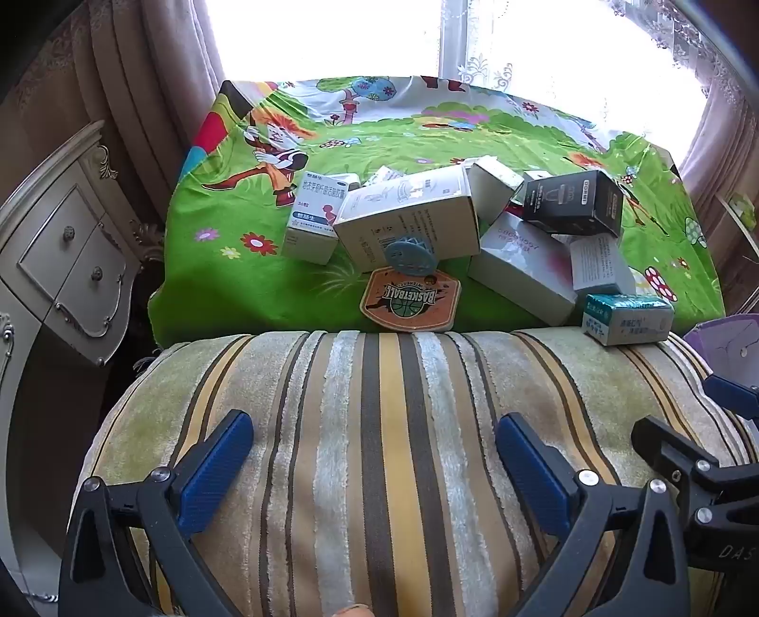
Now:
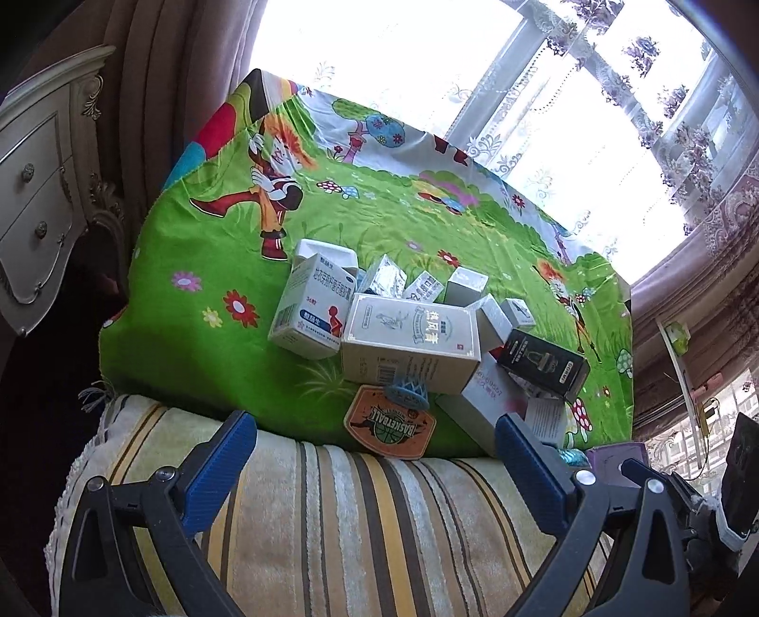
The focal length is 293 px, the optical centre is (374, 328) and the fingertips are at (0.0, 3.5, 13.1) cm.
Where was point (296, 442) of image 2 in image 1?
[308, 331]
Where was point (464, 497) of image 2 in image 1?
[503, 355]
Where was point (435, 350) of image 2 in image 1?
[421, 200]
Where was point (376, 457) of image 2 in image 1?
[398, 332]
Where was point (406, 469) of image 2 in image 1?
[427, 334]
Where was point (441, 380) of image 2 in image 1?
[448, 237]
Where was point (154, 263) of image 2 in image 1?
[178, 232]
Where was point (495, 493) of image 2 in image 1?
[551, 351]
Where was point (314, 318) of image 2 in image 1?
[308, 216]
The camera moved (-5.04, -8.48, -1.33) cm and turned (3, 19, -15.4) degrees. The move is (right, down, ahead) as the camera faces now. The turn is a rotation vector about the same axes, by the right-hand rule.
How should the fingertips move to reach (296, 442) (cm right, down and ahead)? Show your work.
In image 1: (308, 331)
Lens distortion: small
Corrected for the turn = (308, 331) rotated by (-3, -19, 15.4) degrees = (194, 313)
Shift in y = 313 − 442 = -129 px
Pixels from centre = 313 − 328 = -15 px
Depth = (focal length × move down − pixels from centre × move ahead) ÷ shift = (293 × (-8.48) − (-15) × (-1.33)) ÷ (-129) = (-2484.64 − 19.95) ÷ (-129) = -2504.59 ÷ (-129) = 19.4 cm
Right of the camera ≈ -5.6 cm
Down from the camera ≈ 8.2 cm
From the fingertips = (right, down, depth) − fingertips = (-5.6, 8.2, 19.4) − (0.0, 3.5, 13.1) = (-5.6, 4.7, 6.3) cm
Would the fingertips close on that exact spot? no
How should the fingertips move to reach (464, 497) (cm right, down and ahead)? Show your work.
In image 1: (503, 355)
Lens distortion: too large to triangulate
Depth ≈ 16.7 cm
Right of the camera ≈ 6.0 cm
Down from the camera ≈ 11.4 cm
From the fingertips = (right, down, depth) − fingertips = (6.0, 11.4, 16.7) − (0.0, 3.5, 13.1) = (6.0, 7.9, 3.6) cm
Would the fingertips close on that exact spot? no
